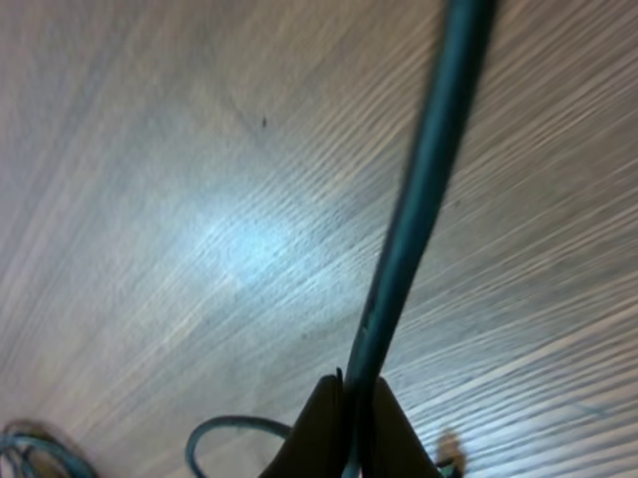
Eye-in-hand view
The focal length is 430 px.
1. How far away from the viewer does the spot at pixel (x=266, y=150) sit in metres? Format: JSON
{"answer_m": 0.235}
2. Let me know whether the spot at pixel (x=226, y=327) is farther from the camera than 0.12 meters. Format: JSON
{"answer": true}
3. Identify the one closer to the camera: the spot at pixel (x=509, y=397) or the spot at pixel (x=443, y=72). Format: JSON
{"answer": "spot at pixel (x=443, y=72)"}
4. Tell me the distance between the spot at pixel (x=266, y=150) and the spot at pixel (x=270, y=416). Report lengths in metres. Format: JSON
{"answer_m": 0.182}
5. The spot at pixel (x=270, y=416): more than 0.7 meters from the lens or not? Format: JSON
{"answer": false}
